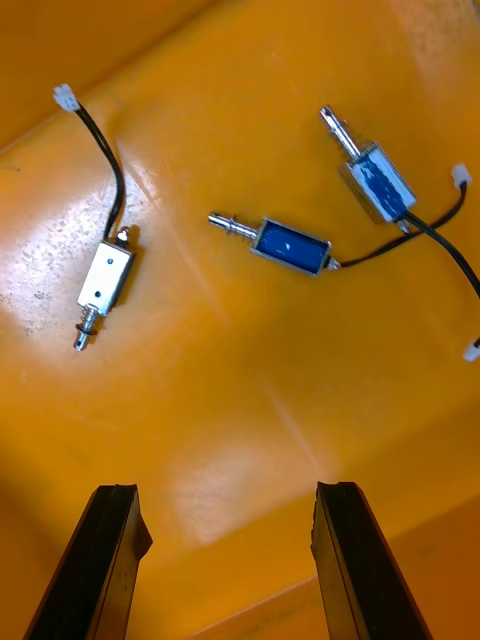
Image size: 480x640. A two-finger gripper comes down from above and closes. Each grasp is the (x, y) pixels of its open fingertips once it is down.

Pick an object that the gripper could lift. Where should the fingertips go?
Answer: [[67, 271], [143, 305]]

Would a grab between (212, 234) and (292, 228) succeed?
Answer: No

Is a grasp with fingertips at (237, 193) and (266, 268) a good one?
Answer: No

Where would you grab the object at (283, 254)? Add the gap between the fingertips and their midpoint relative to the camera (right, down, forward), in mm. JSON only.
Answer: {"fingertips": [[257, 280], [290, 197]], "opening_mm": 38, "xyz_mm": [19, -30, 171]}

